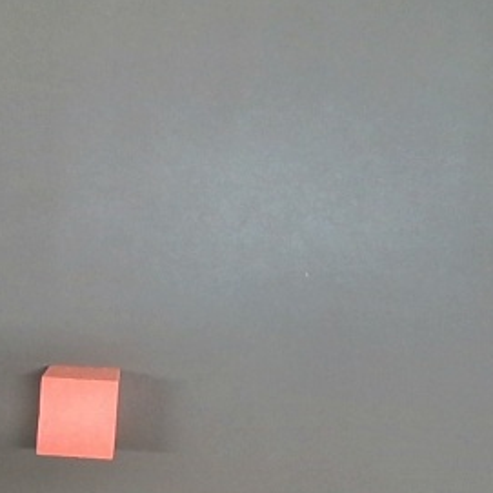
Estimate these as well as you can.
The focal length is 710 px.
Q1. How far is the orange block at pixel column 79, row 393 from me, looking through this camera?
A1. Roughly 538 millimeters.

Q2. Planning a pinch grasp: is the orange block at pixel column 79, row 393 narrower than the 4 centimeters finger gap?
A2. no

